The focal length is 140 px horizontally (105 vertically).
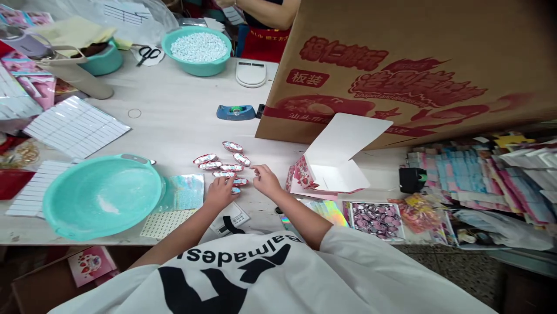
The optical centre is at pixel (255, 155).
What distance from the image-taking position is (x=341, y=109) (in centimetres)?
36.1

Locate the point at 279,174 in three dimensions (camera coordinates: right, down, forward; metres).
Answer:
(0.112, 0.118, 0.646)

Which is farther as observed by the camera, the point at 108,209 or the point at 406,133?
the point at 108,209

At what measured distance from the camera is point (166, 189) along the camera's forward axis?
1.811 ft

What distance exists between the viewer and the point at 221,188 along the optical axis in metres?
0.454

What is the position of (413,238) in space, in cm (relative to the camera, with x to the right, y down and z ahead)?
(71.4, 49.7, 61.8)

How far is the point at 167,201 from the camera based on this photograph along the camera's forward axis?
0.547m

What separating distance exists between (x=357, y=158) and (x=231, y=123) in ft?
2.267

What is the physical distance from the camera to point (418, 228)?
0.607 m

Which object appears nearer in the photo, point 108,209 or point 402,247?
point 108,209

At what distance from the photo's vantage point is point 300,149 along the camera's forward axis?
664mm

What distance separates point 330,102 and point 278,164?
0.396 metres

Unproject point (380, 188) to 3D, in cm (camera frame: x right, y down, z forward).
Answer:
(62.8, 21.5, 68.6)

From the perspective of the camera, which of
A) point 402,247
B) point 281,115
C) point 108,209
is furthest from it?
point 402,247

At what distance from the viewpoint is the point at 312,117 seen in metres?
0.416

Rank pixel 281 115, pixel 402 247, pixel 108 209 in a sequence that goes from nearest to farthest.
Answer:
pixel 281 115 < pixel 108 209 < pixel 402 247

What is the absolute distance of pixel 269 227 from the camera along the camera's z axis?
1.814 ft

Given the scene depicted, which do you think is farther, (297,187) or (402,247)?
(402,247)

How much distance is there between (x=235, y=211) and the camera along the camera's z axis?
0.520 meters

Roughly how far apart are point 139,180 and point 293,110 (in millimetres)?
665

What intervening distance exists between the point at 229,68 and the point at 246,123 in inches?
16.84

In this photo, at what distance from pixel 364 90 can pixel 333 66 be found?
106mm

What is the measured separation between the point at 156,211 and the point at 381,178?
3.464ft
